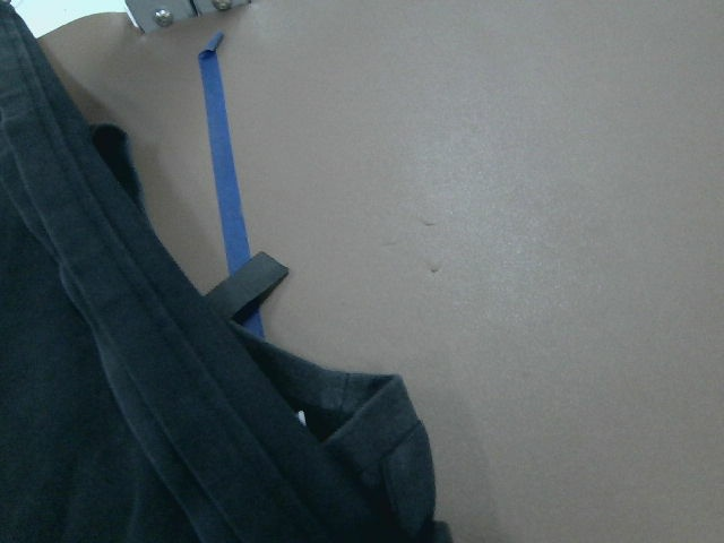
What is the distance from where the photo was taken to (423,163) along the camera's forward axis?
0.23 meters

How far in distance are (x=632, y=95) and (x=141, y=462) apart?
0.797 feet

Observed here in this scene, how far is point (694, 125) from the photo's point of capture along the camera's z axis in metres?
0.22

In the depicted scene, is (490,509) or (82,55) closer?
(490,509)

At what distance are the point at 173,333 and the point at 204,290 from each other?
0.04 m

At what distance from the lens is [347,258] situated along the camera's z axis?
0.21 m

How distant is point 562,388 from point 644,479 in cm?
3.5

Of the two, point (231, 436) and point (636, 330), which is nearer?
point (231, 436)

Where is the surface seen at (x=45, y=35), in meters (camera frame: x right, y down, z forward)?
(-0.185, -0.136, 0.303)

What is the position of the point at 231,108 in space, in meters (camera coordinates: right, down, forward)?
(-0.065, -0.080, 0.258)

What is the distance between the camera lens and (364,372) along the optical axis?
0.610ft

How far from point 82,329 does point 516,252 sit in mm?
169

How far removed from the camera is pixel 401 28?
0.885ft

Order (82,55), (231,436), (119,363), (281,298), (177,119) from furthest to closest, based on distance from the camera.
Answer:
1. (82,55)
2. (177,119)
3. (281,298)
4. (119,363)
5. (231,436)

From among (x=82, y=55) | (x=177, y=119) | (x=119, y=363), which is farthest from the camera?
(x=82, y=55)

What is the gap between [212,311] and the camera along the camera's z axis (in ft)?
0.60

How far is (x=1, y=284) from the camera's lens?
0.21 m

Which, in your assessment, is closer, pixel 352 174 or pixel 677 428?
pixel 677 428

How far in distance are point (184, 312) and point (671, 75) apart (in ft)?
0.76

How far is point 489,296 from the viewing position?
7.65 inches

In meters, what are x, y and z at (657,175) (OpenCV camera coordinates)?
(0.118, -0.038, 0.210)

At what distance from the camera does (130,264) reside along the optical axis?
0.19 meters

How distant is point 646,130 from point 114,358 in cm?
22.8
